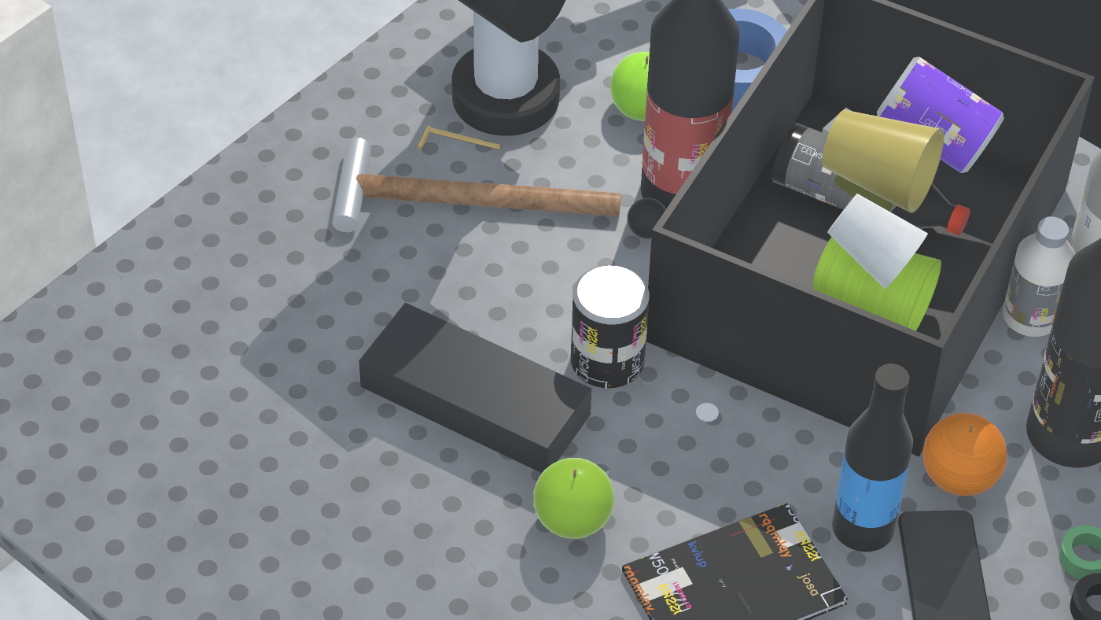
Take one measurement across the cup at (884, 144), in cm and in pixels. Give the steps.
True span ≈ 7.2 cm
Opposite edges: (869, 190), (893, 120)
Span in pixels = √((893 − 869)² + (190 − 120)²) = 74 px
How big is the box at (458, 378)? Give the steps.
True span ≈ 22.0 cm
Opposite edges: (375, 339), (575, 434)
Span in pixels = √((575 − 375)² + (434 − 339)²) = 221 px
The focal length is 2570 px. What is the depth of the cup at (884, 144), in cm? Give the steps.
Depth = focal length × true span / span in pixels = 2570 × 7.2 / 74 = 250.1 cm
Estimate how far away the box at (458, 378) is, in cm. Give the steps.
Depth = focal length × true span / span in pixels = 2570 × 22.0 / 221 = 255.8 cm
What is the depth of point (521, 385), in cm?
249.6
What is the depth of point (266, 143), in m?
2.75
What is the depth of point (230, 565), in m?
2.41
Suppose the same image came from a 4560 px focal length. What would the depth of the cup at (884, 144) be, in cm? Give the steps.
Depth = focal length × true span / span in pixels = 4560 × 7.2 / 74 = 443.7 cm
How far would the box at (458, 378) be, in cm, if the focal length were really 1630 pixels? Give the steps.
Depth = focal length × true span / span in pixels = 1630 × 22.0 / 221 = 162.3 cm
